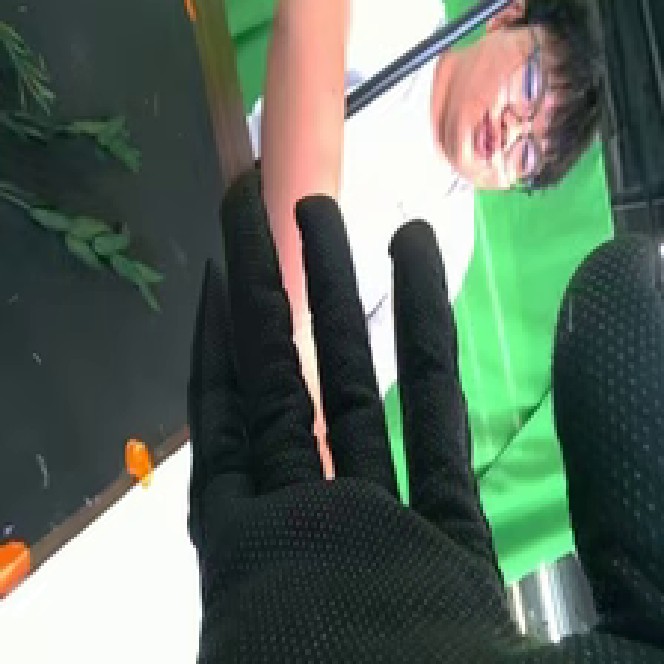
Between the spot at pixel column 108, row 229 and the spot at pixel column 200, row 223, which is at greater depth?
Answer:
The spot at pixel column 200, row 223 is the farther one.
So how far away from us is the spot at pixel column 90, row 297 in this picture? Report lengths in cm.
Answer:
It's roughly 20.0 cm from the lens.
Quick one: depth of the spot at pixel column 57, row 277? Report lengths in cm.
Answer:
18.3 cm or so.
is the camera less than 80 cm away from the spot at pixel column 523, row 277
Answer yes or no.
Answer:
No
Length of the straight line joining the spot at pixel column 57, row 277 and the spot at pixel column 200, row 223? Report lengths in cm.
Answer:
I'd say 16.1 cm.
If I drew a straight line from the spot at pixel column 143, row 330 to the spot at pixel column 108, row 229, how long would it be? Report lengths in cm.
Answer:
I'd say 4.4 cm.
